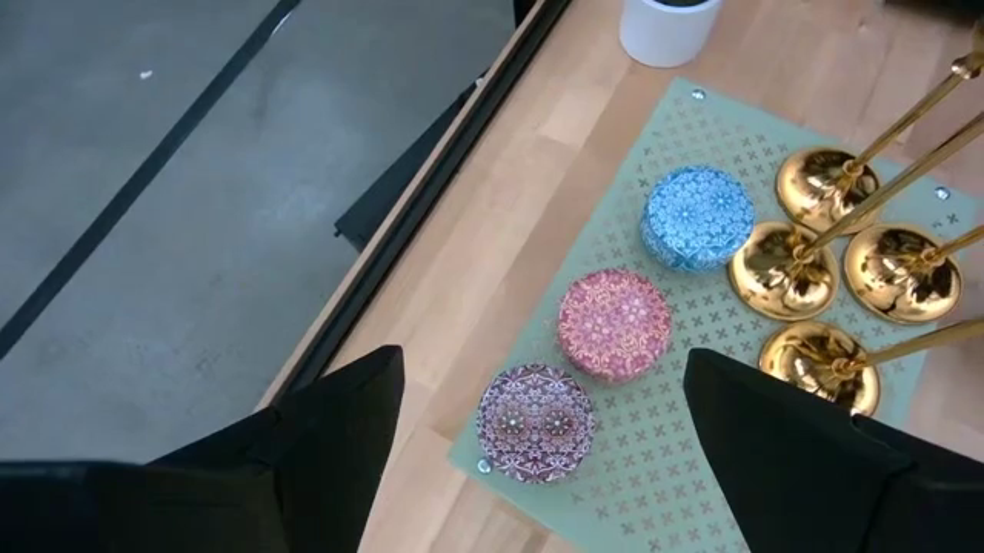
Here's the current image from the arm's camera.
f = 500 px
Operator: If the pink candle at pixel column 615, row 320 slid straight toward the gripper, which way would it move across this image, right or left?
Robot: left
Operator: If the blue candle at pixel column 698, row 215 were shoved sideways into the purple-grey candle at pixel column 535, row 418, which side of the blue candle at pixel column 698, row 215 would take the hit, left or right, as the camera sees it?
Robot: left
Operator: If a line-scan sensor read this frame column by column starting from the left edge, which would it capture first, the purple-grey candle at pixel column 535, row 418 or the blue candle at pixel column 698, row 215?
Robot: the purple-grey candle
